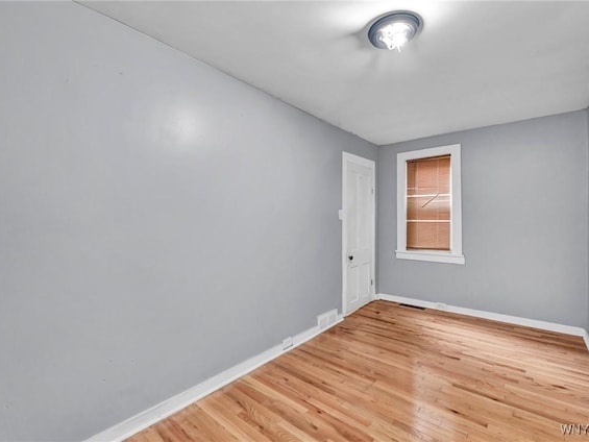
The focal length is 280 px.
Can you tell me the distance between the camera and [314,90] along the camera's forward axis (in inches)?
104

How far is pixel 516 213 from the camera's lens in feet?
11.7

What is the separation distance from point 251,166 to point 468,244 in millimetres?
3136

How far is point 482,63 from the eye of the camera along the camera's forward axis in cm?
219

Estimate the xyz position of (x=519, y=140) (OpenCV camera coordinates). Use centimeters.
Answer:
(274, -98, 353)

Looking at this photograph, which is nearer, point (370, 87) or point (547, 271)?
point (370, 87)

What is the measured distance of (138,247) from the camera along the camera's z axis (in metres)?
1.79

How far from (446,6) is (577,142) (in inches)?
111

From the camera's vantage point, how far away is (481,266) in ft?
12.4

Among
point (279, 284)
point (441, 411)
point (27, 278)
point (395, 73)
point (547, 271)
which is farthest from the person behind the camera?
point (547, 271)

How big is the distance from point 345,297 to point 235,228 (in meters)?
2.04

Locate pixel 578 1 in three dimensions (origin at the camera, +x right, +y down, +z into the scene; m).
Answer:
(1.53, -1.19, 1.57)

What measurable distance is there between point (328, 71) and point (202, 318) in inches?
86.1

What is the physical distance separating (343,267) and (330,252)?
35cm

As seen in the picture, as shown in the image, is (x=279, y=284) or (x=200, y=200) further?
(x=279, y=284)

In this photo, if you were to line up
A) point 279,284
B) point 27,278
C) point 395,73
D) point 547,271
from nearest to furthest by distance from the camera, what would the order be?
point 27,278, point 395,73, point 279,284, point 547,271

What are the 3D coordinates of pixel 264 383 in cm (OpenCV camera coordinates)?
(-25, 132, 231)

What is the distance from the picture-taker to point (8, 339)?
4.39 ft

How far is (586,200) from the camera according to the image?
3.16 meters

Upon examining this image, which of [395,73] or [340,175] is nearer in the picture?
[395,73]

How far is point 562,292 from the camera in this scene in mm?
3306

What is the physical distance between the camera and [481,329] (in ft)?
11.1

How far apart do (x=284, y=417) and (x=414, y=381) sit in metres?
1.14
